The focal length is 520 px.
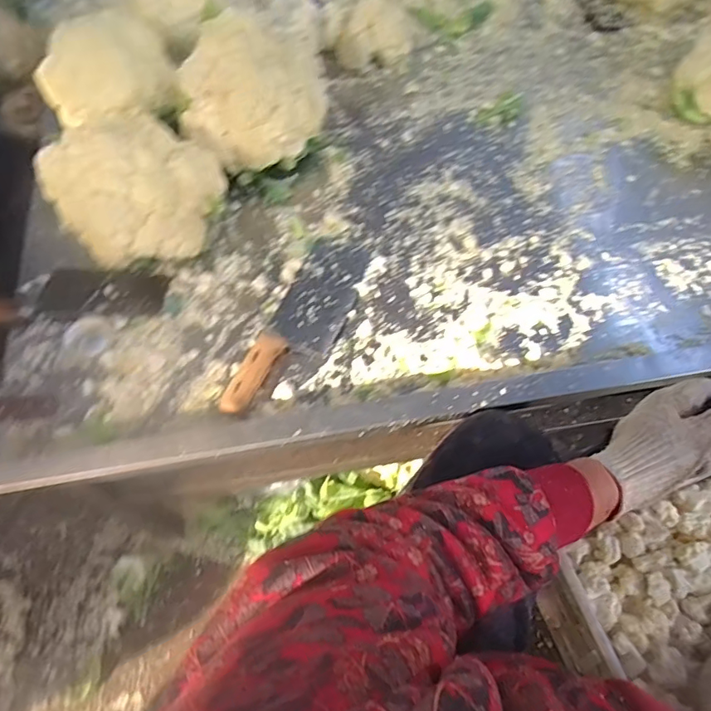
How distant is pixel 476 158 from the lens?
82.4 cm

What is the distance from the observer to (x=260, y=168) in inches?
32.02

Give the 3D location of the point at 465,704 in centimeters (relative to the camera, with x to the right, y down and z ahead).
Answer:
(3.5, 11.0, 15.0)

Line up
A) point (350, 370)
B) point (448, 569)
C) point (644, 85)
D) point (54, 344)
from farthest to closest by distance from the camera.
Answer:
point (644, 85), point (54, 344), point (350, 370), point (448, 569)

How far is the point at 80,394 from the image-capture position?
2.242 ft

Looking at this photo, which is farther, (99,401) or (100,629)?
(100,629)

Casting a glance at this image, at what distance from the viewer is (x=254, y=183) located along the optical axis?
0.837m

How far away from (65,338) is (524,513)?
0.648 metres

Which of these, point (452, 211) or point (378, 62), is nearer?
point (452, 211)

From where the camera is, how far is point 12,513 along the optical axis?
3.333ft

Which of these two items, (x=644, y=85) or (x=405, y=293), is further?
(x=644, y=85)

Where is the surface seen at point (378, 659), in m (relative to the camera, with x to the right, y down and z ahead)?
(0.008, 0.110, 0.177)

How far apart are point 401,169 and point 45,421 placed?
60.7 centimetres

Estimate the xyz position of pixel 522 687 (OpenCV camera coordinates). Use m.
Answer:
(0.081, 0.162, 0.231)

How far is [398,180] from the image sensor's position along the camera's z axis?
818 mm

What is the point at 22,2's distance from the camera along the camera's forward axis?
1612 mm

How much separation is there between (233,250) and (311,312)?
0.171 metres

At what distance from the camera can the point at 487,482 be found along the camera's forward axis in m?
0.381

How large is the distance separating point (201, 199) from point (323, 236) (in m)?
0.167

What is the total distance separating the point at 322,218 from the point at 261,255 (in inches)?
4.15

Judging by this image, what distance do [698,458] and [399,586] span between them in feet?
0.928

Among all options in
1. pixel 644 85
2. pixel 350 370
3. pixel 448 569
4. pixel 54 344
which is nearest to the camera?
pixel 448 569

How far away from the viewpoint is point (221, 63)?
29.80 inches
